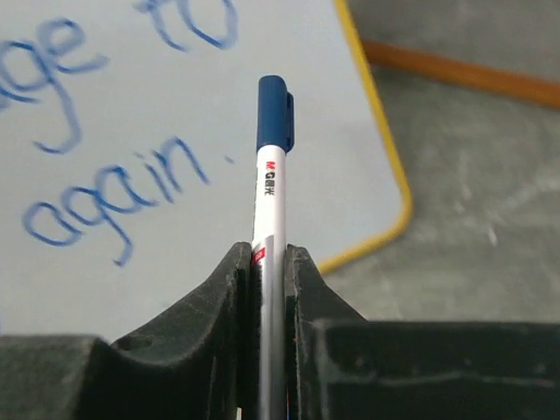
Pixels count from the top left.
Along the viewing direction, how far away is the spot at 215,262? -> 30.1 cm
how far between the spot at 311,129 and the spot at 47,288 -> 18.5 cm
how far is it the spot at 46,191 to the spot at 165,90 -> 8.8 cm
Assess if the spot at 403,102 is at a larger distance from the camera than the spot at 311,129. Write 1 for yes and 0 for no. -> 1
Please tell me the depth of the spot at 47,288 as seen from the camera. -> 28.6 cm
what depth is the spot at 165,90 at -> 26.2 cm
